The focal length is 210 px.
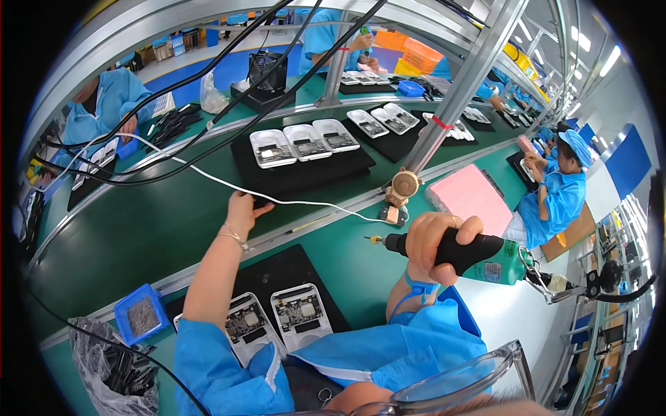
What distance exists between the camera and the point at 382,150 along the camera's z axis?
2.204ft

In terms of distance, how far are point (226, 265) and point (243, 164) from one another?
0.931 ft

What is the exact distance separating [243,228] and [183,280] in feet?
0.58

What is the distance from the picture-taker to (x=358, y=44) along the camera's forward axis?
0.69 metres

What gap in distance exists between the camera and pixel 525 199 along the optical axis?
86.0cm

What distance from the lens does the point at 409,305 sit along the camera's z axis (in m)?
0.35

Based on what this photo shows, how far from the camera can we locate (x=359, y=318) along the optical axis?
412 mm

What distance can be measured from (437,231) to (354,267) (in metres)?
0.30

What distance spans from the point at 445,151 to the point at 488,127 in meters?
0.66

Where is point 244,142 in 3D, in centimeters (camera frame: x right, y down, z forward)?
(-25.1, -20.6, 49.9)

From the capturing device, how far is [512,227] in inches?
34.86

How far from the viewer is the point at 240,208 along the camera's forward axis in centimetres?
39.6

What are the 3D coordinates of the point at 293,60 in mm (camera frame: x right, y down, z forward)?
(-272, -957, 992)

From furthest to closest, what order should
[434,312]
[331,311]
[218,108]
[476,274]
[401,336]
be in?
[218,108] → [331,311] → [434,312] → [401,336] → [476,274]

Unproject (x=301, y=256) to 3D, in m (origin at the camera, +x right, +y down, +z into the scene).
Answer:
(-0.082, 0.078, 0.452)

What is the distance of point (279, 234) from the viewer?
47.7 cm

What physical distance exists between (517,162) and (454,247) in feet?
3.94

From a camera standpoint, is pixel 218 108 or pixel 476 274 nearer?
pixel 476 274

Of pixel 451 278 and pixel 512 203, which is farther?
pixel 512 203

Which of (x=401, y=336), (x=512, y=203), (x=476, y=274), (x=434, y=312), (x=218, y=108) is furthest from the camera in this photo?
(x=512, y=203)

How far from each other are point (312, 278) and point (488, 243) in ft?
1.13

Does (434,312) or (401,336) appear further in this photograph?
(434,312)

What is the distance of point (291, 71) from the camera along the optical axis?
1023 mm
